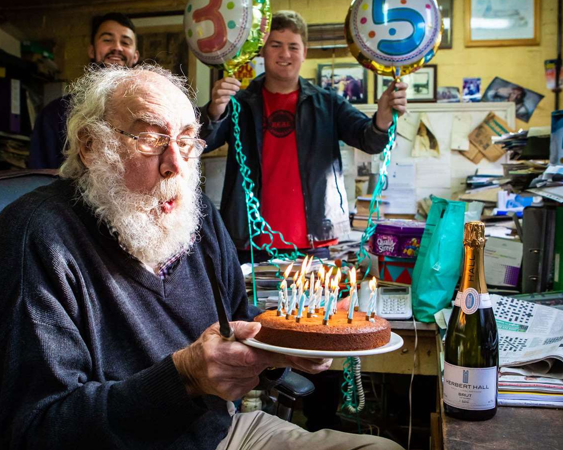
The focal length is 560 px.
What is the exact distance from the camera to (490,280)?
203 cm

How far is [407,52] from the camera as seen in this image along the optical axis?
2166 millimetres

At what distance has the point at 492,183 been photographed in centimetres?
413

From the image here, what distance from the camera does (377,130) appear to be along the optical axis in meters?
2.46

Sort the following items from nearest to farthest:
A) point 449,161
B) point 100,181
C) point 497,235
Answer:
1. point 100,181
2. point 497,235
3. point 449,161

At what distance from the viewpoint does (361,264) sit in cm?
237

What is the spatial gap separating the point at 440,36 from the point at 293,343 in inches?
69.7

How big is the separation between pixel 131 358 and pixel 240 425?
371mm

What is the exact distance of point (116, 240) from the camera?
1245 millimetres

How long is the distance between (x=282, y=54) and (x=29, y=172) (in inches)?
58.4

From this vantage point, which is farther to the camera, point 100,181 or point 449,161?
point 449,161

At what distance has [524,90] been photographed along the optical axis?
446 centimetres

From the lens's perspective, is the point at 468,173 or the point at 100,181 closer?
the point at 100,181

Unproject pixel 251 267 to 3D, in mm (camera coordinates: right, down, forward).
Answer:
(-121, 169, 2239)

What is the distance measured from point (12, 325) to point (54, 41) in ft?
16.4

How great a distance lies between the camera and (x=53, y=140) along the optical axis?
8.25 ft

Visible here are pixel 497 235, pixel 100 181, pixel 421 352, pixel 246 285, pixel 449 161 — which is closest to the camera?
pixel 100 181

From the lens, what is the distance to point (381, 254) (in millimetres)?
2094

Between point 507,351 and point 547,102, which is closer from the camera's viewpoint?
point 507,351

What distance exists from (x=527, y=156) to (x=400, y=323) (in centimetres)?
87

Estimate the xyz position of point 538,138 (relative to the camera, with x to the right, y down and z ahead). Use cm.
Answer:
(95, -32, 211)

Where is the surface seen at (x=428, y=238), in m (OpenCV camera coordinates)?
(0.49, 0.05, 1.88)

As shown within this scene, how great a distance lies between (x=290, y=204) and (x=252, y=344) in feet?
5.86
